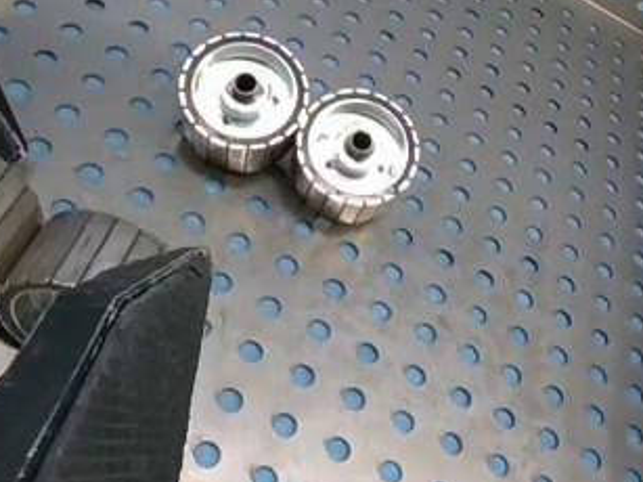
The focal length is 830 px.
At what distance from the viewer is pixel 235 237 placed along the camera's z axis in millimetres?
234

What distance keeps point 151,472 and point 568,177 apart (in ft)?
0.802

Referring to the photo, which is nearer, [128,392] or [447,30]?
[128,392]

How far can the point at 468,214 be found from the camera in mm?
270

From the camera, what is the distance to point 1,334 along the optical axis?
192 millimetres

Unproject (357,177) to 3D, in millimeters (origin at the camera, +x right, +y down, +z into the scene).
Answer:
(10, -18, 235)

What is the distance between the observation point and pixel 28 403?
70mm

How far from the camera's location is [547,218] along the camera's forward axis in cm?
28.3

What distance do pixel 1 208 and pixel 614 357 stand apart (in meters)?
0.185

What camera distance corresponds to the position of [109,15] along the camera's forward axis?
0.261 meters

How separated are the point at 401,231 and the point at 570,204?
0.074 metres

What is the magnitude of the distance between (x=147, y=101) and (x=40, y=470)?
7.72 inches

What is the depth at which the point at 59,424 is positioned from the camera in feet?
0.223

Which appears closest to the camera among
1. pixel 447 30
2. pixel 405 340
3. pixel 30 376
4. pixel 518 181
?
pixel 30 376

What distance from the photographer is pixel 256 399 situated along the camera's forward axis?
208 millimetres

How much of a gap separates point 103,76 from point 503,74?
0.509ft

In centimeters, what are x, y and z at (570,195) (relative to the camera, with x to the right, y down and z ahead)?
(9.1, -1.6, 29.6)

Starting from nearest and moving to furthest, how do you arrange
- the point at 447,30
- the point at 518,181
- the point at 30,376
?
the point at 30,376, the point at 518,181, the point at 447,30

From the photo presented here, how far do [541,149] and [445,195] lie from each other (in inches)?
2.25

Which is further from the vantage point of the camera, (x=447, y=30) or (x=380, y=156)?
(x=447, y=30)

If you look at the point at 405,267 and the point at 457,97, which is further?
the point at 457,97

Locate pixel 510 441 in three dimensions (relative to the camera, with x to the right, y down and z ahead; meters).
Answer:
(0.052, 0.055, 0.228)

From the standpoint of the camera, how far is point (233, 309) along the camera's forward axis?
0.221 metres
